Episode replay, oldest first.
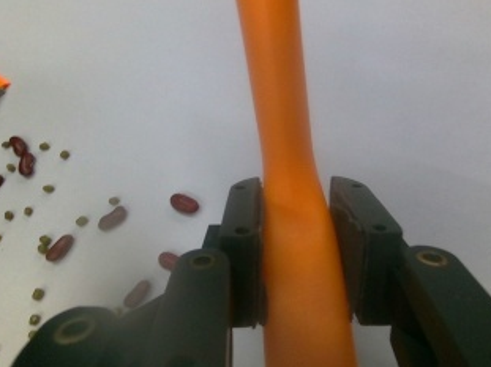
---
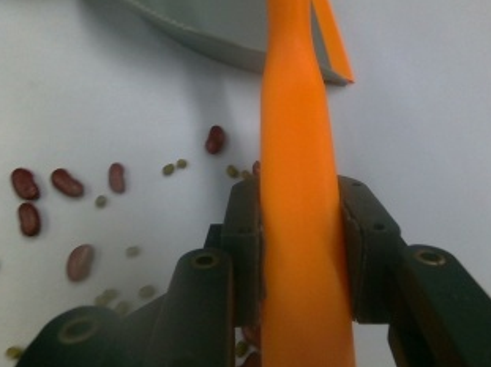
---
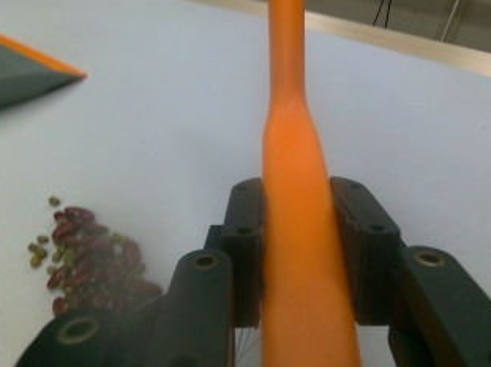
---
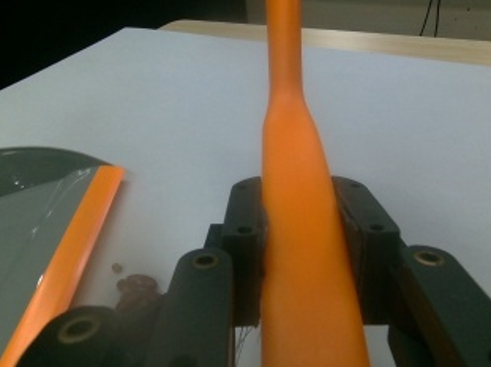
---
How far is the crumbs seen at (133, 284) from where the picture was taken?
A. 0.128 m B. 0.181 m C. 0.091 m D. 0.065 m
B
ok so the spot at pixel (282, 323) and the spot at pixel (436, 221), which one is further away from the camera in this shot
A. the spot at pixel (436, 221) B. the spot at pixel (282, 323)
A
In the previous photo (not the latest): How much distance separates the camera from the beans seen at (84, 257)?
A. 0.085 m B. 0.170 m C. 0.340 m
B
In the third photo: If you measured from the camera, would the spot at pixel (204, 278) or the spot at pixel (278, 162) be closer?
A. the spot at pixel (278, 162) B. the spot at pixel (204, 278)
B
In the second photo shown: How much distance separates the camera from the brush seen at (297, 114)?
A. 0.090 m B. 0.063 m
A
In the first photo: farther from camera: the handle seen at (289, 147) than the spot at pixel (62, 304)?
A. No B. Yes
A
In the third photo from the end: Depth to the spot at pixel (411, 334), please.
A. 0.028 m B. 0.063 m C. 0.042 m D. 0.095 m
B
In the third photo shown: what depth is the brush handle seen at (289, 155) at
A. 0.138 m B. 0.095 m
B
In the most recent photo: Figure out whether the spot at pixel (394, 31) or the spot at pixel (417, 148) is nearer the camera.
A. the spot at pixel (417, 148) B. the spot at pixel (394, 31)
A
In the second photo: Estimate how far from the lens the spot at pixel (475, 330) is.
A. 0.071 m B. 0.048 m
B
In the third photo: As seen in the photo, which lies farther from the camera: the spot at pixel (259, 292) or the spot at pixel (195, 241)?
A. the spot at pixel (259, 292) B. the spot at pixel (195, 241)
B
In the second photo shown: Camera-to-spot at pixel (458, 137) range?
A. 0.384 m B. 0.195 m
B
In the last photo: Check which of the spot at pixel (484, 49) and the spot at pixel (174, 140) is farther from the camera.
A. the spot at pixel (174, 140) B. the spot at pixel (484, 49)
B
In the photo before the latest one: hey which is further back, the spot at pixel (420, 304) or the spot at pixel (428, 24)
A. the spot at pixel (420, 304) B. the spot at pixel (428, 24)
B
